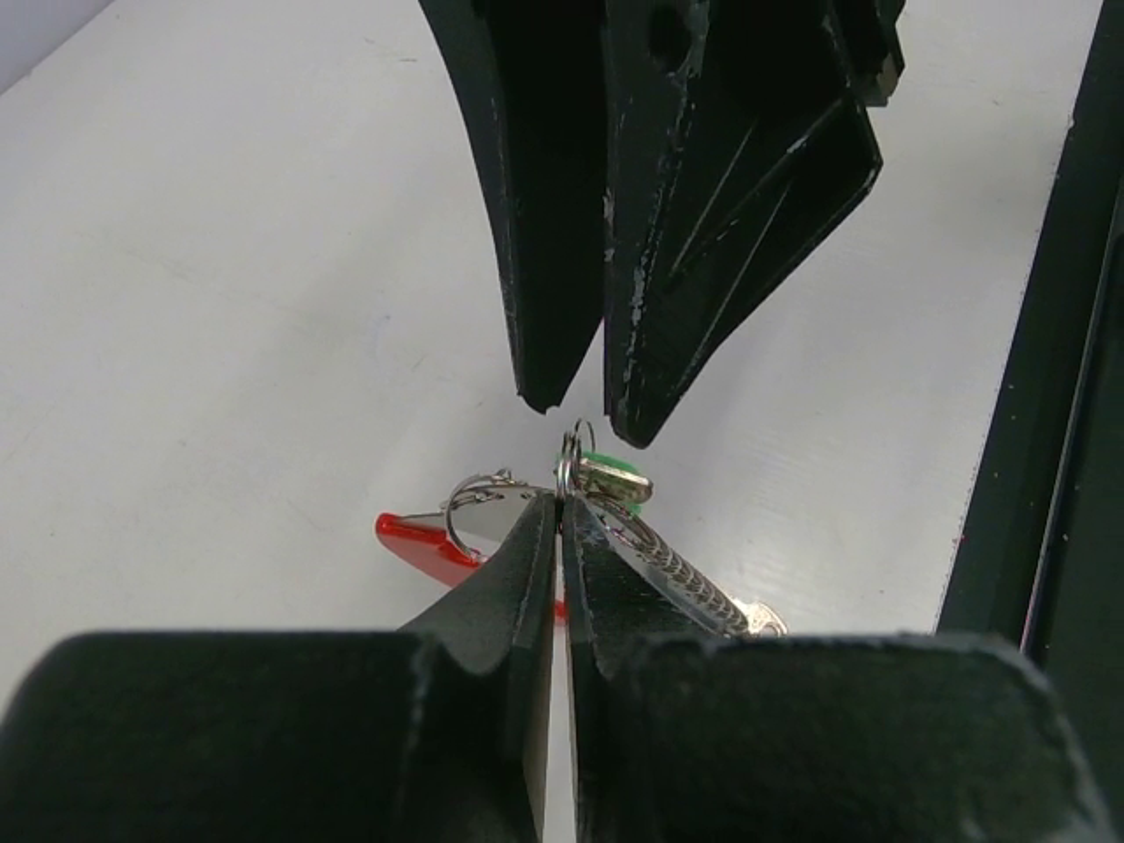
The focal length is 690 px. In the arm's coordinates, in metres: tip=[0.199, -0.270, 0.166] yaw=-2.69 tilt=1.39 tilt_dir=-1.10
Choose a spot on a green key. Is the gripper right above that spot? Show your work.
Green key: pixel (615, 476)
Going straight down, the gripper lands at: (603, 654)
Offset right in the picture ≈ 0.012 m
Offset up in the picture ≈ 0.016 m
Picture right, in the arm's axes = (cos(yaw), sin(yaw)) = (cos(-2.69), sin(-2.69)) = (-0.900, -0.436)
Picture up, in the arm's axes = (-sin(yaw), cos(yaw)) = (0.436, -0.900)
Move = offset right × picture right + offset up × picture up = 0.012 × (-0.900, -0.436) + 0.016 × (0.436, -0.900) = (-0.004, -0.020) m
Target = tip + move = (0.199, -0.270) + (-0.004, -0.020) = (0.195, -0.290) m
Length of the move = √((-0.004)² + (-0.020)²) = 0.02040 m
Lined up (within 0.02 m)? 0.02040 ≥ 0.02, so no
